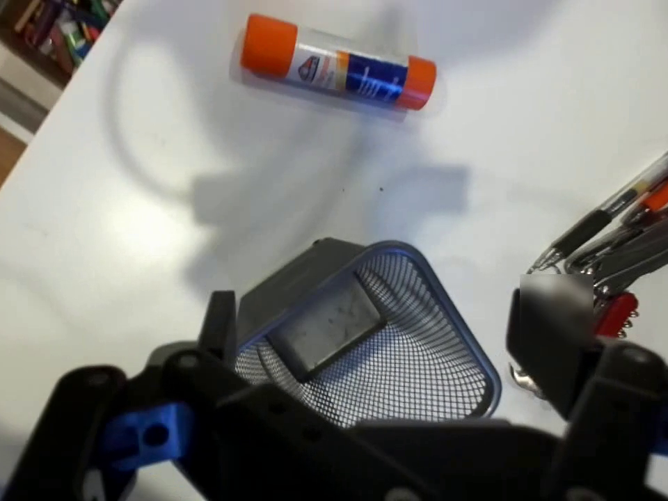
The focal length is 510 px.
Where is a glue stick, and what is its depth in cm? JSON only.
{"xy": [305, 56], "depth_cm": 26.7}
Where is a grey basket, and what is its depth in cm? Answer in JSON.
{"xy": [376, 357], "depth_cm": 31.8}
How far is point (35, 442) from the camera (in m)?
0.09
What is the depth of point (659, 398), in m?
0.09
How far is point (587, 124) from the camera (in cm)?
32.1
